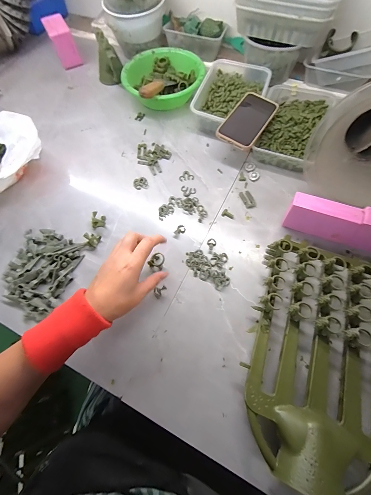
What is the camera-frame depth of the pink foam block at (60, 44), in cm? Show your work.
Edges: (50, 15), (75, 67)
Real span across the view ≈ 16.8 cm
Apparent span = √((75 - 50)² + (67 - 15)²) = 58 px
Focal length ≈ 240 px
Distance = focal length × real span / apparent span = 240 × 16.8 / 58 = 69.5 cm
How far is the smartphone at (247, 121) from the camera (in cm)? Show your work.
Edges: (262, 97), (230, 143)
Real span across the view ≈ 12.0 cm
Apparent span = √((262 - 230)² + (143 - 97)²) = 56 px
Distance = focal length × real span / apparent span = 240 × 12.0 / 56 = 51.4 cm
